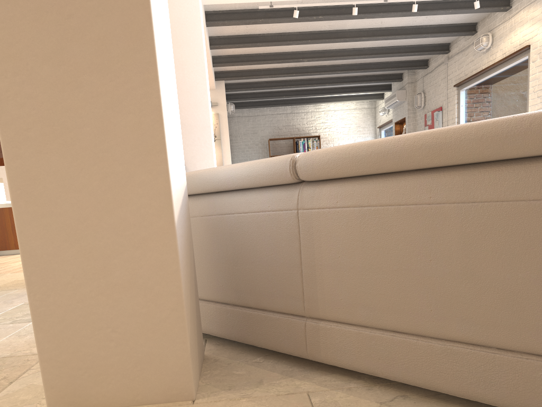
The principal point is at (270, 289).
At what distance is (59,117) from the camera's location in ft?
4.13

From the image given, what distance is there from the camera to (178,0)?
15.1ft

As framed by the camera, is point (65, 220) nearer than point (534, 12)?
Yes

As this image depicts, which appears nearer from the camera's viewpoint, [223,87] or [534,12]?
[534,12]

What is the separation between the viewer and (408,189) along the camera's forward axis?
1.21 meters

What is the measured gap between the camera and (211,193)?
1.86m

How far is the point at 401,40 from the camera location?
7570 millimetres

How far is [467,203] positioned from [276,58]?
7647 millimetres

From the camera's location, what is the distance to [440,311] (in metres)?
1.20

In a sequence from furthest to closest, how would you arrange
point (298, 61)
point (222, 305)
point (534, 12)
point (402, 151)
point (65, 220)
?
point (298, 61) → point (534, 12) → point (222, 305) → point (65, 220) → point (402, 151)

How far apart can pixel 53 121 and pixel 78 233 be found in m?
0.31

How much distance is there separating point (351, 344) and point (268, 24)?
639 centimetres

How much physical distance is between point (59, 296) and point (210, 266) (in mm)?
668

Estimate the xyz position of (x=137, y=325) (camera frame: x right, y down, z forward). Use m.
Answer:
(-0.40, 0.11, 1.38)

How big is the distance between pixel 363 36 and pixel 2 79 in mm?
6947

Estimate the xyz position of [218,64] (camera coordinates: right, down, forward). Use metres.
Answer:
(-0.88, -3.75, 7.69)

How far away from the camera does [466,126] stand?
1.08 meters

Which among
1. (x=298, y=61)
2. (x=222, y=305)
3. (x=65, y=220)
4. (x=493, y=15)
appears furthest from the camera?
(x=298, y=61)

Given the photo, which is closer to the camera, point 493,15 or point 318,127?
point 493,15

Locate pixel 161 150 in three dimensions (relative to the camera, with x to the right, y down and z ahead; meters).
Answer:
(-0.31, -0.39, 1.29)

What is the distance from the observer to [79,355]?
4.53 ft

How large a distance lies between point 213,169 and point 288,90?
956 centimetres

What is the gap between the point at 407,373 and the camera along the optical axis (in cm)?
131
